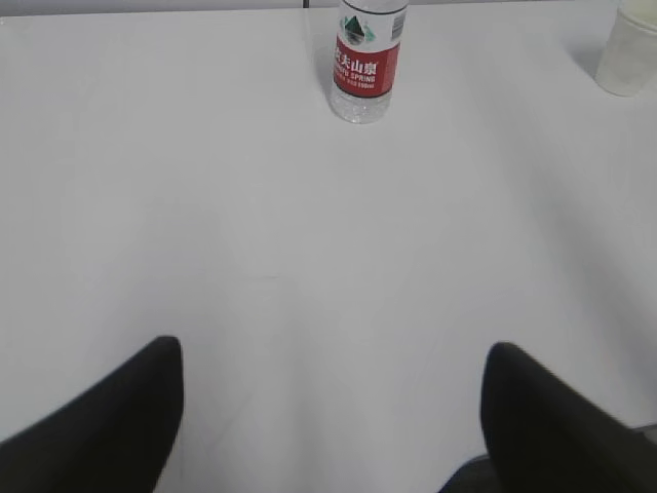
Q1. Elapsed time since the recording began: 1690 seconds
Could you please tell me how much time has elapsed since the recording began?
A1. 1690 seconds have elapsed.

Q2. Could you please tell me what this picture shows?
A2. It shows a mostly empty white tabletop with a labelled water bottle near the top edge, a pale cup-like object in the upper right corner, and dark gripper fingers at the bottom.

Q3. Is the camera more than 0.8 m away from the cup seen at (x=627, y=52)? True or false?
A3. false

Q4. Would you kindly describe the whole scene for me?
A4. A plain, pale table surface fills most of the view, with soft shadows across it. A clear bottle with a red and white label stands near the far edge, and a whitish, cup-shaped object is partly visible in the corner on the right. Two dark, blurry gripper fingers reach in from the bottom.

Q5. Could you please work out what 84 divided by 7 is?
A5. 84 divided by 7 is 12.

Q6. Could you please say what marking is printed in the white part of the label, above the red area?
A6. There is a green mountain-like design there.

Q7. How far are the cup seen at (x=627, y=52) and the bottle seen at (x=366, y=61) from each other, in m? Use a full sentence.
A7. The distance from the cup seen at (x=627, y=52) to the bottle seen at (x=366, y=61) is 0.297 m.

